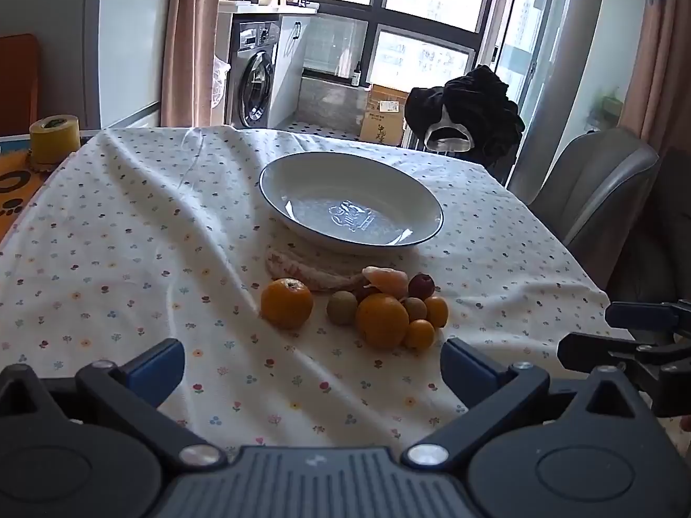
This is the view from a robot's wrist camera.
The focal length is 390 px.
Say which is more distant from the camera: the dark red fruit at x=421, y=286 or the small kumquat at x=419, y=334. Depth comparison of the dark red fruit at x=421, y=286 and the small kumquat at x=419, y=334: the farther is the dark red fruit.
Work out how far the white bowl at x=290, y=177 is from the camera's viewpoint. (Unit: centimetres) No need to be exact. In this image, the depth of the white bowl at x=290, y=177 is roughly 46 cm.
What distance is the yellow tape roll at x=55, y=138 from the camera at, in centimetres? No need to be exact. Along the camera's viewing axis, the yellow tape roll at x=55, y=138 is 45 cm out.
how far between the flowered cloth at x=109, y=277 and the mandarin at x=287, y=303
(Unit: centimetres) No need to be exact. distance from the flowered cloth at x=109, y=277 to the mandarin at x=287, y=303 is roughly 16 cm
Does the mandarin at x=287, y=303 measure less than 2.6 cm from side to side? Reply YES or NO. NO
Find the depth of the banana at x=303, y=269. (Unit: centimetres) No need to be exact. Relative to the camera, the banana at x=303, y=269 sits at a depth of 33 cm.
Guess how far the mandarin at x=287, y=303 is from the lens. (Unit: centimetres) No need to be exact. The camera sees the mandarin at x=287, y=303 at a depth of 29 cm.
